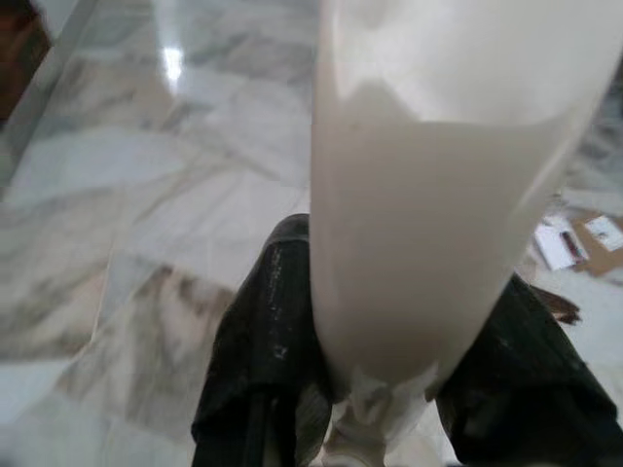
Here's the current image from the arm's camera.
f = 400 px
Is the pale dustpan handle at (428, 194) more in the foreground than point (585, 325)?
Yes.
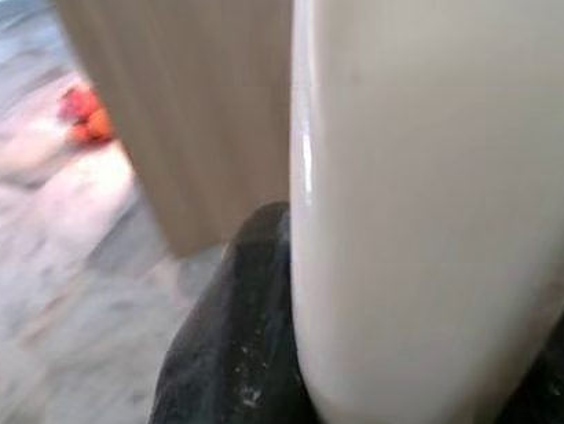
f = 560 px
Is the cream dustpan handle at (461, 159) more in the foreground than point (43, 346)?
Yes.
